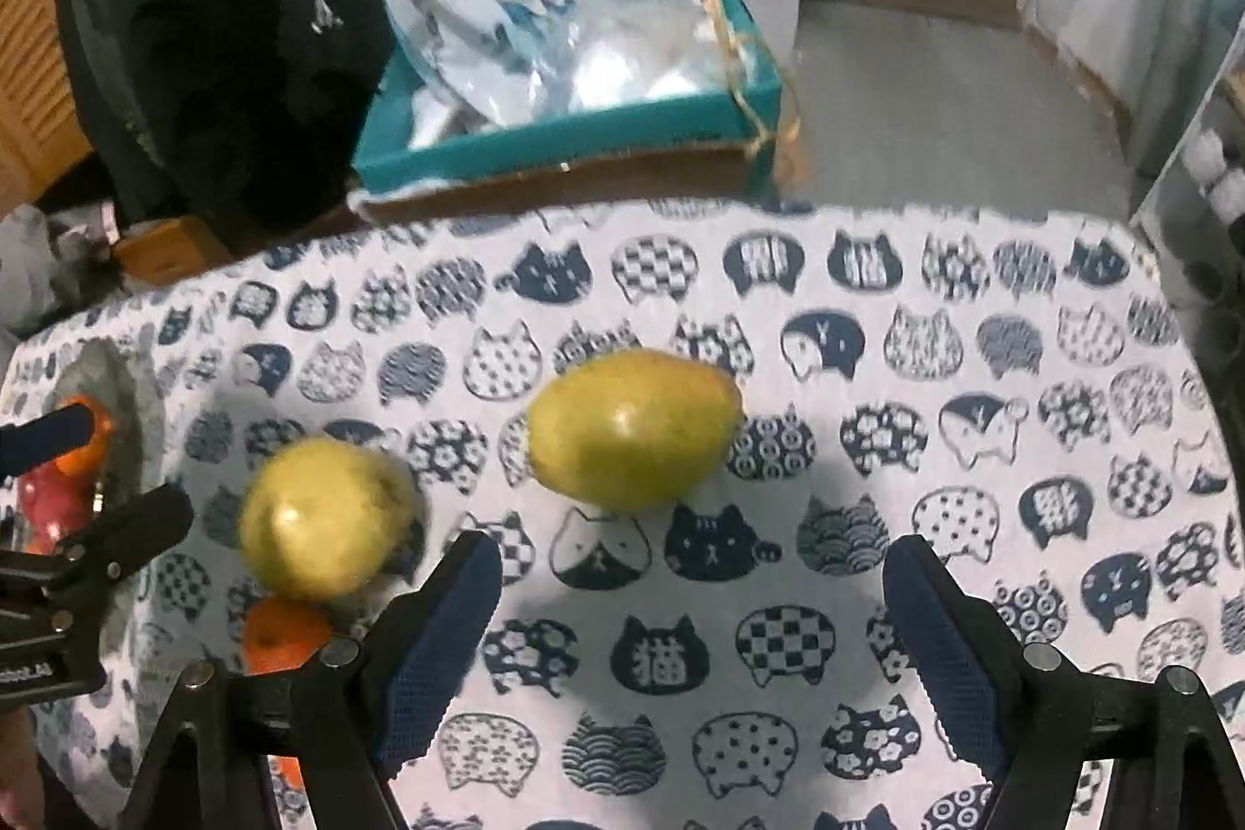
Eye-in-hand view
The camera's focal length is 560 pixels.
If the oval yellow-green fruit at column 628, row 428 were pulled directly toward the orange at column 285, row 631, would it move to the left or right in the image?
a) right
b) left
b)

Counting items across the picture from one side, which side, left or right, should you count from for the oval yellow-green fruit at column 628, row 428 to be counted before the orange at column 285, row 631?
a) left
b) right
b)

